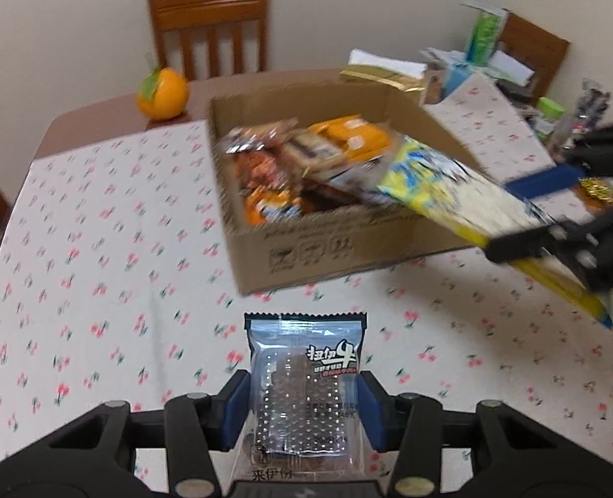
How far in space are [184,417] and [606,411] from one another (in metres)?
0.373

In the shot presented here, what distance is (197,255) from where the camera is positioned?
346mm

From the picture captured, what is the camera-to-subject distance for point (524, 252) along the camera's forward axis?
165mm

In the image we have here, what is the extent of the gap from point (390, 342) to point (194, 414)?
0.231 m

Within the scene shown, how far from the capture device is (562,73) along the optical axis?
1089 millimetres

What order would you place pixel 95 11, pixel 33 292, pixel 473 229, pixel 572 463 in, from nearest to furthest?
pixel 572 463 → pixel 473 229 → pixel 33 292 → pixel 95 11

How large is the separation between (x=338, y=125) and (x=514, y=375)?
34.2 cm

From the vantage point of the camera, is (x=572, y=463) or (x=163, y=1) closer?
(x=572, y=463)

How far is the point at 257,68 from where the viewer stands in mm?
1216

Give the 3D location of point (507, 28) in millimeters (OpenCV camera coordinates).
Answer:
(859, -984, 1243)

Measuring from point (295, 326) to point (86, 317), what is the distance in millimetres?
234

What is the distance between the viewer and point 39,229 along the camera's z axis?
1.196 ft

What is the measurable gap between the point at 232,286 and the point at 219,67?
43.63 inches

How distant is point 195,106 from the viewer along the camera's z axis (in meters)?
0.562

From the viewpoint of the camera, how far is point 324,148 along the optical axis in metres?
0.410

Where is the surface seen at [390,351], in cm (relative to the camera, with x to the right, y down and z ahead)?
(6.8, 8.2, 28.8)

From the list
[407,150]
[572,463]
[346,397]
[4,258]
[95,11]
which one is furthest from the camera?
[95,11]

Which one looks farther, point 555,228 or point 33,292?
point 33,292

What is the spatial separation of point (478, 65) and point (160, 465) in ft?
4.891

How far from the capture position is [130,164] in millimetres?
445

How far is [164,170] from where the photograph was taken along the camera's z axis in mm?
436

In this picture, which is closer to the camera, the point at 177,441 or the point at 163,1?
the point at 177,441

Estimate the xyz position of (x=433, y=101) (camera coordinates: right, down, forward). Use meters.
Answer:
(0.232, -0.277, 0.625)
